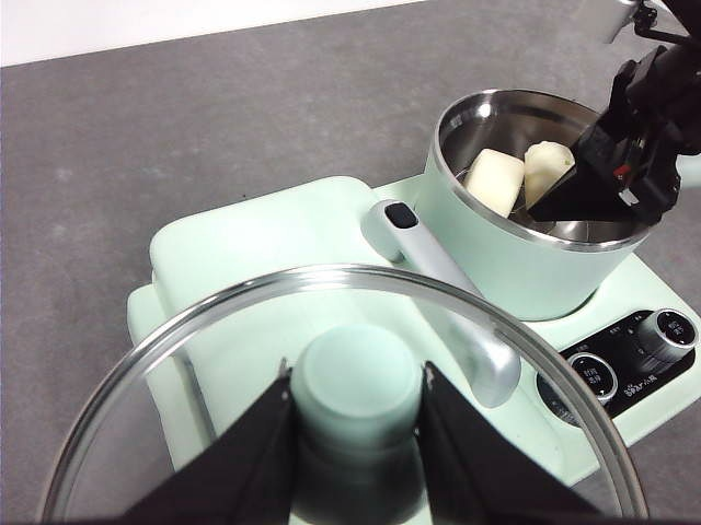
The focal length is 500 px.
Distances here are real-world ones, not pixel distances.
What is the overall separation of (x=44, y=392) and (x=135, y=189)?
19.8 cm

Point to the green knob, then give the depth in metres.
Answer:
(359, 378), 0.100 metres

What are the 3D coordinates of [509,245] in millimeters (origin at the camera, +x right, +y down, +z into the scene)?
(92, -11, 303)

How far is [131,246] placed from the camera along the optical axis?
422mm

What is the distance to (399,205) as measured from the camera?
313 mm

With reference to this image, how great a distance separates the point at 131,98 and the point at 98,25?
0.11 m

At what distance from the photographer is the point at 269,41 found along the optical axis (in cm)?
65.0

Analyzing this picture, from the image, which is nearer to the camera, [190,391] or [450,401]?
[450,401]

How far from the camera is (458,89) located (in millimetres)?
629

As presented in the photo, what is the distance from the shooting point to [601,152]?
1.024 feet

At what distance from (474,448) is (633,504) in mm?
85

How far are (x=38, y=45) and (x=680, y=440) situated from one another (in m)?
0.73

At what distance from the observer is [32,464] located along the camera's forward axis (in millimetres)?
312

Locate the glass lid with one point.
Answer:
[338,383]

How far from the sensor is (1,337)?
359 mm

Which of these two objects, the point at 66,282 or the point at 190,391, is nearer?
the point at 190,391

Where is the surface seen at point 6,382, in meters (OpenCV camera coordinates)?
(-0.241, 0.082, 0.340)

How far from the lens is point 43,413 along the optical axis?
33.1 centimetres

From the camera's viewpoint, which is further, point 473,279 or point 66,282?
point 66,282
